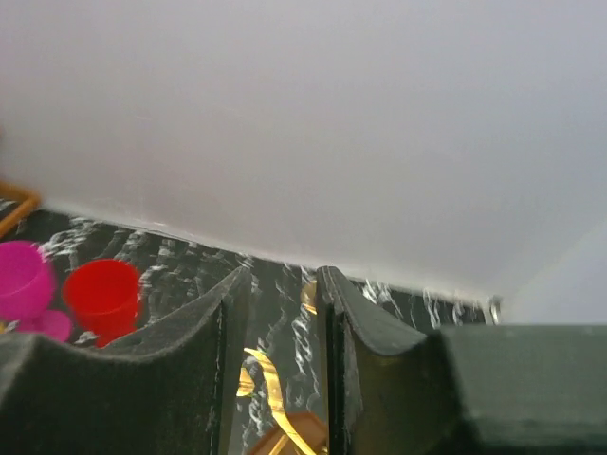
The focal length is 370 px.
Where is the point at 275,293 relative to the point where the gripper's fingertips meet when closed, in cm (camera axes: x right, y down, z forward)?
(-4.6, 10.0, 55.3)

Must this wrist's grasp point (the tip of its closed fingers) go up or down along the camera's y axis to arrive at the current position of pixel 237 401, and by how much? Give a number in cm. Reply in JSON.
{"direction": "down", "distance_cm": 23.9}

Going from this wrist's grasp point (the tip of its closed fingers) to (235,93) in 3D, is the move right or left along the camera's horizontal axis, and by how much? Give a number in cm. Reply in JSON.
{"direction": "left", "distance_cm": 9.2}

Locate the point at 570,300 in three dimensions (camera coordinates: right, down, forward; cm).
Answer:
(46.5, 12.2, 64.4)

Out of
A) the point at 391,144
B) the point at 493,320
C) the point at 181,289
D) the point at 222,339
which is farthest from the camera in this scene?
the point at 493,320

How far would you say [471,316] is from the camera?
0.77 m

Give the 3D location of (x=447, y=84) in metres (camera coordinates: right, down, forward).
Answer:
(0.188, -0.193, 0.488)

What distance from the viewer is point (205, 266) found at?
70.7cm

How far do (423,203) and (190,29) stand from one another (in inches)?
17.37

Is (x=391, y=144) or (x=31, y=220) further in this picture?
(x=31, y=220)

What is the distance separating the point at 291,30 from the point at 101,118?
351mm

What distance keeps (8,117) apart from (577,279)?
1.02 m

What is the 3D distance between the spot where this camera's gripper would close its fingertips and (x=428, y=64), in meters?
0.43

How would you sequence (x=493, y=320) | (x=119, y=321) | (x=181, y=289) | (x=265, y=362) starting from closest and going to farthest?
1. (x=119, y=321)
2. (x=265, y=362)
3. (x=181, y=289)
4. (x=493, y=320)

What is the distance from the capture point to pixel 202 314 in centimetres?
9.3

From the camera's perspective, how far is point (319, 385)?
600mm

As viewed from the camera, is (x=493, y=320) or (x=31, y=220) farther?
(x=493, y=320)

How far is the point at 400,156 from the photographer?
578 millimetres

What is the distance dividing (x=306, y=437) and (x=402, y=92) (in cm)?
50.2

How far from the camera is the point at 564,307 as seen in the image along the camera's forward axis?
65.3 cm

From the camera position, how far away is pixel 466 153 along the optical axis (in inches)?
21.92

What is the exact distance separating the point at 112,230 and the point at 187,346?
73.3 centimetres

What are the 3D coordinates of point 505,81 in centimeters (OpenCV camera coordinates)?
(25.8, -19.2, 47.3)

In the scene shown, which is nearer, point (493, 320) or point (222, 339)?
point (222, 339)

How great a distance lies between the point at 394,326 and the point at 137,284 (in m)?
0.47

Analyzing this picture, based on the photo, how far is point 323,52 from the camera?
481 millimetres

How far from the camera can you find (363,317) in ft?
0.29
